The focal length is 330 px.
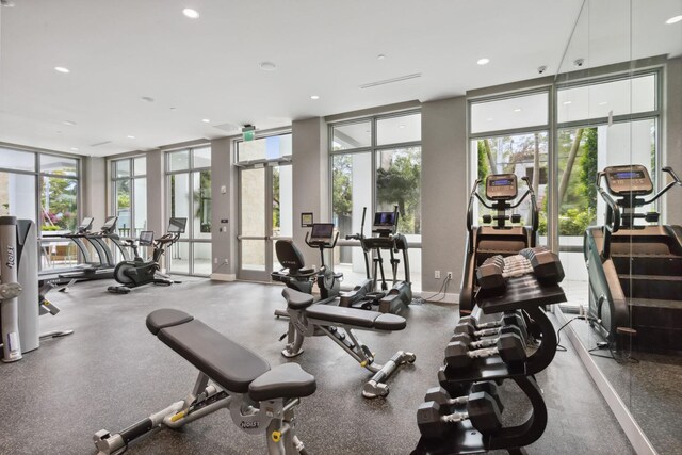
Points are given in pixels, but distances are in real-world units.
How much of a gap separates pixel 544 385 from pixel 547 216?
3.11 m

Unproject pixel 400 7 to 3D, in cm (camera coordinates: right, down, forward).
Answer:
(57, -212, 316)

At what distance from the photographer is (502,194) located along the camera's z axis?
13.2 ft

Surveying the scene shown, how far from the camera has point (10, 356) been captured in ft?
10.0

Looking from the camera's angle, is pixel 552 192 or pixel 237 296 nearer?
pixel 552 192

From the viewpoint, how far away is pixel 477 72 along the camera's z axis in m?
4.53

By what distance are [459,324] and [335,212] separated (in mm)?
4764

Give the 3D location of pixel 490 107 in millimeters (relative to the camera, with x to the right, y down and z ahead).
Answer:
(2405, -1934, 5266)

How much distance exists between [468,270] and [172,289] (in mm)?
5661

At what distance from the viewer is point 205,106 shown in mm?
5746

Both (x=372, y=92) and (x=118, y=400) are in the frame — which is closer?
(x=118, y=400)

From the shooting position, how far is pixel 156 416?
78.0 inches

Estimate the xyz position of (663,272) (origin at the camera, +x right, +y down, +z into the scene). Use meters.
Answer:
(2.80, 0.39, 2.85)

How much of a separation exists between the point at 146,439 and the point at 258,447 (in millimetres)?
678

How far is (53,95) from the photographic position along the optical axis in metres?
5.21

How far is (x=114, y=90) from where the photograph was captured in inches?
198

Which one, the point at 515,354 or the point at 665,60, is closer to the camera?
the point at 515,354

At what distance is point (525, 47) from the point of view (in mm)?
3904

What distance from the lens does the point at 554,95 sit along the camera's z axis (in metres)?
4.76

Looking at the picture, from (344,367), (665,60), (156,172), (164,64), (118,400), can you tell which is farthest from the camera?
(156,172)

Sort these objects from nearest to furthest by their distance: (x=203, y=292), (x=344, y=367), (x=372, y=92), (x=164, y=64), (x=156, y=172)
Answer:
(x=344, y=367), (x=164, y=64), (x=372, y=92), (x=203, y=292), (x=156, y=172)

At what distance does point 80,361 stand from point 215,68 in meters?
3.70

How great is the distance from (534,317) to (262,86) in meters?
4.81
